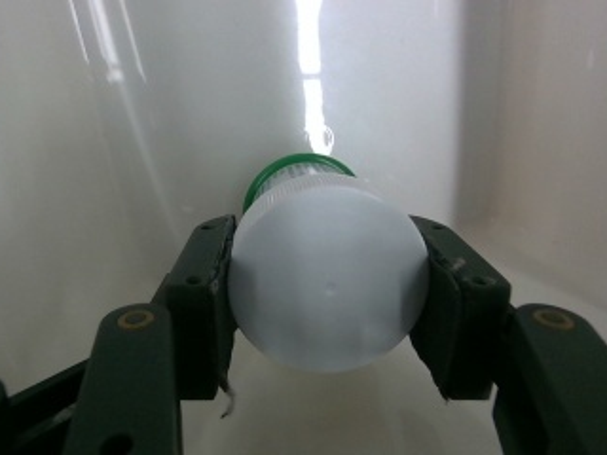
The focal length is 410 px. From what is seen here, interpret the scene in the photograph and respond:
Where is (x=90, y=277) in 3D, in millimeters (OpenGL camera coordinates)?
(-82, -19, -155)

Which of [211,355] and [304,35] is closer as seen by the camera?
[211,355]

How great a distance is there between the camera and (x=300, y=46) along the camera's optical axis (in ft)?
0.469

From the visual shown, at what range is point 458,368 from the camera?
7.7 cm

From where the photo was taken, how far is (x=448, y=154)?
16.7 centimetres

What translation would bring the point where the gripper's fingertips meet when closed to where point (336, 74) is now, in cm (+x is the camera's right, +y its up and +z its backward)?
(0.8, 6.1, -3.6)

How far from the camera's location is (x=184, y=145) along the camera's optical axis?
0.146 metres

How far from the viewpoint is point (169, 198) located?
15.1cm

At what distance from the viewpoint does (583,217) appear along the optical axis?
14.8 cm

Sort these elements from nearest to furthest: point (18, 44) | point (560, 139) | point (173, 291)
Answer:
point (173, 291), point (18, 44), point (560, 139)

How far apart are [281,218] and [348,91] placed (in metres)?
0.087

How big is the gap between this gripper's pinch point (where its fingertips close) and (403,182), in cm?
7.0

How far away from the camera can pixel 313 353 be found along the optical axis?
0.088m

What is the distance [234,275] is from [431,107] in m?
0.112

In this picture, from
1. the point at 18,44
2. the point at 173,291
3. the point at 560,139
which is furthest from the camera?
the point at 560,139

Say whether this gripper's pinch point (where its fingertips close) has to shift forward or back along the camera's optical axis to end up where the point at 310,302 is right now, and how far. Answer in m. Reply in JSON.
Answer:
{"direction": "back", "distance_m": 0.027}

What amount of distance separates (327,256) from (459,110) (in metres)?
0.109

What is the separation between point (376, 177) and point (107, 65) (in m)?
0.104

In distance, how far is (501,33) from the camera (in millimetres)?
155

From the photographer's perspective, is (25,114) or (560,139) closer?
(25,114)

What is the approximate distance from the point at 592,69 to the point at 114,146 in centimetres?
16.6

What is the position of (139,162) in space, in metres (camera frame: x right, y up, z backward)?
(-0.059, 0.023, -0.145)

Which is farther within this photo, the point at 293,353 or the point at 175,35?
the point at 175,35

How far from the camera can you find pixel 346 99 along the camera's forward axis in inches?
5.98

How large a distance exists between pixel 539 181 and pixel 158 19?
0.150 meters

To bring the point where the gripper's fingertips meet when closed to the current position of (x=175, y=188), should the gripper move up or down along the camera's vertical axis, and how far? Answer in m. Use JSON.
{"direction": "up", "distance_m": 0.021}

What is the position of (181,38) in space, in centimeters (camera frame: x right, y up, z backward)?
(-4.1, 6.3, -13.5)
